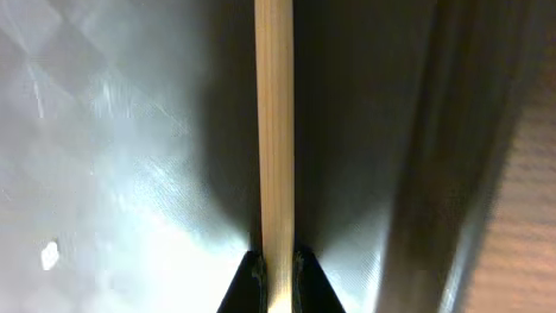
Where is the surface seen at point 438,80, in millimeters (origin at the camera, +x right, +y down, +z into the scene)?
(35, -16, 82)

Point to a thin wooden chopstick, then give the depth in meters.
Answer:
(275, 94), 0.082 meters

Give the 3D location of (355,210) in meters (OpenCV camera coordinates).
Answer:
(0.019, 0.013, 0.094)

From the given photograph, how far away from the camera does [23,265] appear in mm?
107

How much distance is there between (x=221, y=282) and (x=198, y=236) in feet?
0.050

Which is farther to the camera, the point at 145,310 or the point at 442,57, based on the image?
the point at 145,310

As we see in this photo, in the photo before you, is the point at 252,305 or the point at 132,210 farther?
the point at 132,210

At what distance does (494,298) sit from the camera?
0.105 meters

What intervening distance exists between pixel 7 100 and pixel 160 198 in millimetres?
41

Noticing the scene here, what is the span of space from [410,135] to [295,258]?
40 mm

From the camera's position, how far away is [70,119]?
0.292ft

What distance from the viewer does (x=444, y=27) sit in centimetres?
7.7

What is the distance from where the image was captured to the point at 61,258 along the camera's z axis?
105 mm

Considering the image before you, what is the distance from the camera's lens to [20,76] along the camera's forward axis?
0.086 metres

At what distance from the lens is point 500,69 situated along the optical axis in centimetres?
8.0

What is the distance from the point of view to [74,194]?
0.318 feet

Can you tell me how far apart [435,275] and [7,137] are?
0.367ft
